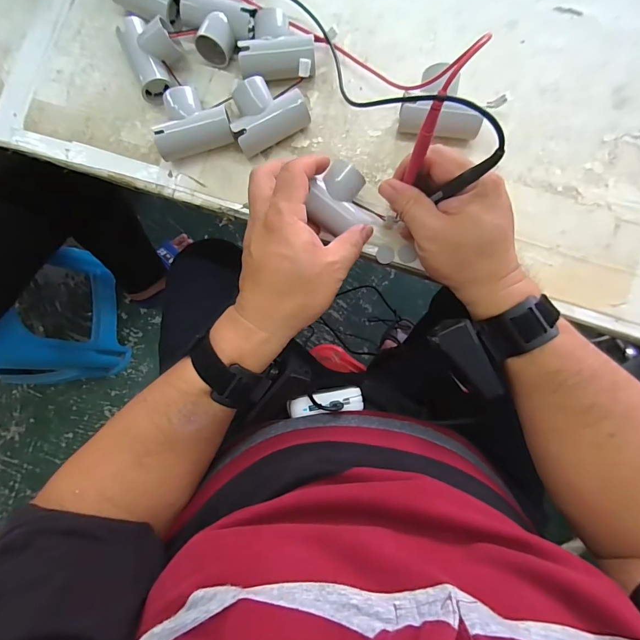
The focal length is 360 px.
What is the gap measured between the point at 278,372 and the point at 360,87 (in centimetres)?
29.8

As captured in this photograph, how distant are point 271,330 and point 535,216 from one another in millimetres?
273

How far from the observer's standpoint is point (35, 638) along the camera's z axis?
0.178 metres

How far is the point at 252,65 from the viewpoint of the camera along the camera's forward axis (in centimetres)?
34.6

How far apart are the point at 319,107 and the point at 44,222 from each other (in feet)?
2.102

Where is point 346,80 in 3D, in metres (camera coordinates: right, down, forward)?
(0.026, -0.245, 0.370)

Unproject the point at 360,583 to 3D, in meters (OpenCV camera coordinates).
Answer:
(0.021, 0.142, 0.198)

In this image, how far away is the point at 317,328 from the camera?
3.637 feet

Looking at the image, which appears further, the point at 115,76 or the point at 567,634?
the point at 115,76

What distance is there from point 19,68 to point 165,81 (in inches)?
7.25

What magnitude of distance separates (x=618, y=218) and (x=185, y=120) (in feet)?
1.364

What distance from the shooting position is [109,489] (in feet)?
0.859

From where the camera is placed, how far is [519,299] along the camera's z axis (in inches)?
11.30

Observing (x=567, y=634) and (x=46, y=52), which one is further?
(x=46, y=52)

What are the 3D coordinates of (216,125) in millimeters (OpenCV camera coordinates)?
(-99, -184, 339)

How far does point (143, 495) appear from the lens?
27.4cm

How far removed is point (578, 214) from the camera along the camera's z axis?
1.147 ft

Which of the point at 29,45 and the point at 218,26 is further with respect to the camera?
the point at 29,45

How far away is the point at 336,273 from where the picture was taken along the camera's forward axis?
0.284 metres

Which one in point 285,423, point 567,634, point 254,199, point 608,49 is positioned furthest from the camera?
point 608,49

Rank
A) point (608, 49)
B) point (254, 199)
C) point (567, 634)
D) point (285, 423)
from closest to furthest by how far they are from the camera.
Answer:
1. point (567, 634)
2. point (254, 199)
3. point (285, 423)
4. point (608, 49)

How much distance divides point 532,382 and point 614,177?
0.222 meters

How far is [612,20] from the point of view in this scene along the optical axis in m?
0.364
